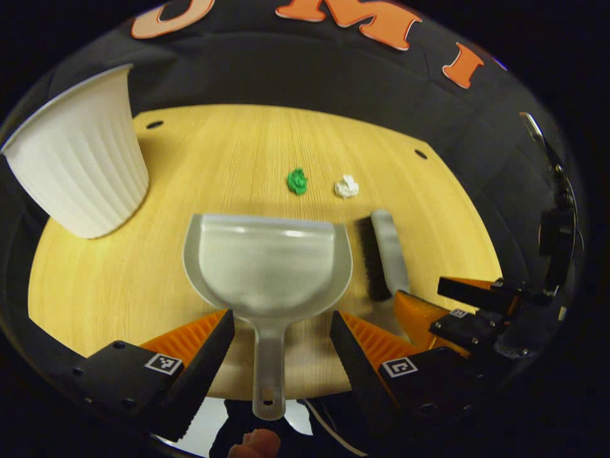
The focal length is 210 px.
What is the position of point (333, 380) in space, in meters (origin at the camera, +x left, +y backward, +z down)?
(-0.032, -0.132, 0.151)

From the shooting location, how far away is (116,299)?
0.12 meters

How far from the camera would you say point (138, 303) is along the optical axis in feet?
0.42

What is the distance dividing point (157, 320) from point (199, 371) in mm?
108

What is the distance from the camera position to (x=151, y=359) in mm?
48

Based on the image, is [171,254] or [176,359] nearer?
[176,359]

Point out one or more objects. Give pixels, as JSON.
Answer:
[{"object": "dustpan", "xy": [268, 268]}]

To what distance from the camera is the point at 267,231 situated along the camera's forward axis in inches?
7.59

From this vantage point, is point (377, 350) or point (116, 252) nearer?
point (377, 350)

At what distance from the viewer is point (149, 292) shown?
136 mm

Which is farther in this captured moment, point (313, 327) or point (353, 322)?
point (313, 327)

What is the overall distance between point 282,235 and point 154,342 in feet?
0.50

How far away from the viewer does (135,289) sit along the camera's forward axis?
5.25 inches

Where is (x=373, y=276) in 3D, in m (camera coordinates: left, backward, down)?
(-0.072, -0.199, 0.055)

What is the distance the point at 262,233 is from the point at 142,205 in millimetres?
155

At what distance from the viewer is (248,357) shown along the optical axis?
131mm

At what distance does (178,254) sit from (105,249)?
3.90 inches

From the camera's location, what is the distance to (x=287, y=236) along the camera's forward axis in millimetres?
197
